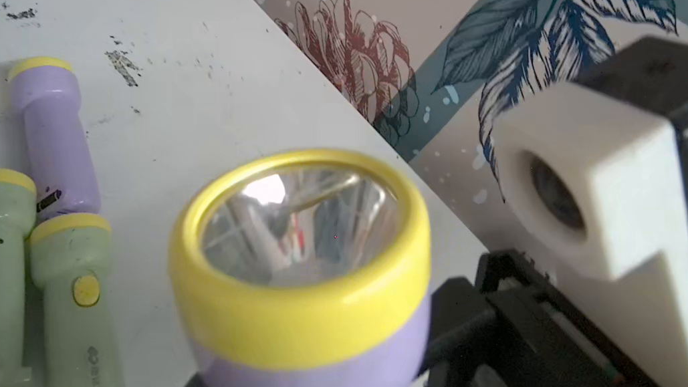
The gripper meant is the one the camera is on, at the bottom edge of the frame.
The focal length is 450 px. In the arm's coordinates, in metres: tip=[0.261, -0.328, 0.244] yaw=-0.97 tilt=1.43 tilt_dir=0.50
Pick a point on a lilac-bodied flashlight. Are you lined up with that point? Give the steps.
Lilac-bodied flashlight: at (42, 80)
Where the gripper would land if lowered straight down: below the picture
Offset right in the picture ≈ -0.142 m
Offset up in the picture ≈ 0.243 m
Picture right, in the arm's axes = (cos(yaw), sin(yaw)) = (cos(-0.97), sin(-0.97)) = (0.565, -0.825)
Picture up, in the arm's axes = (-sin(yaw), cos(yaw)) = (0.825, 0.565)
Move = offset right × picture right + offset up × picture up = -0.142 × (0.565, -0.825) + 0.243 × (0.825, 0.565) = (0.120, 0.254) m
Goal = tip + move = (0.261, -0.328) + (0.120, 0.254) = (0.381, -0.074) m
Length of the move = √(0.120² + 0.254²) = 0.281 m
Lined up (within 0.02 m)? 0.281 ≥ 0.02, so no
